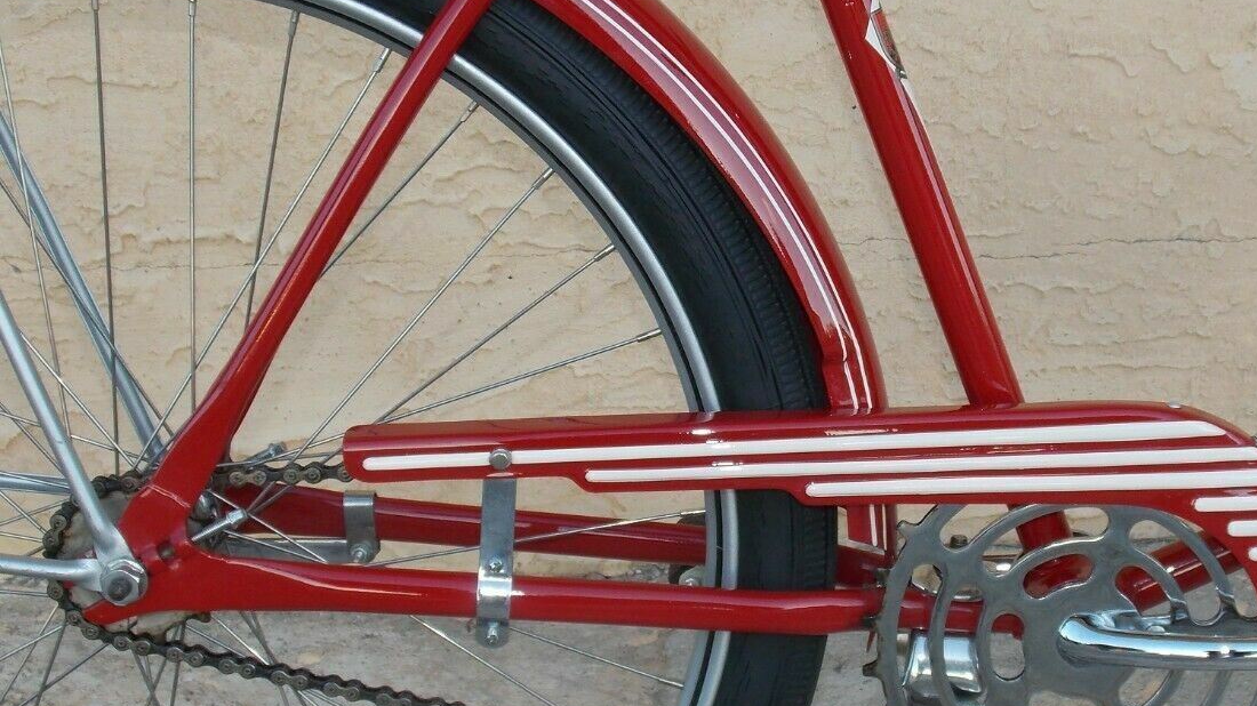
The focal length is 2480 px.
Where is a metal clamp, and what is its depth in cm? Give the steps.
Location: (494, 562)
Edges: (490, 646), (503, 459)
Apparent size = √((503 − 490)² + (646 − 459)²) = 187 px
Actual size ≈ 8.4 cm
Depth = focal length × actual size / apparent size = 2480 × 8.4 / 187 = 111.4 cm
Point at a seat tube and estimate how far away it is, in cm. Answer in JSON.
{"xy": [878, 72], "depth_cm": 112.4}
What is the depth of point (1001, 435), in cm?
110.3
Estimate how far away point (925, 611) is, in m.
1.149
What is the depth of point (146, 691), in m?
1.496
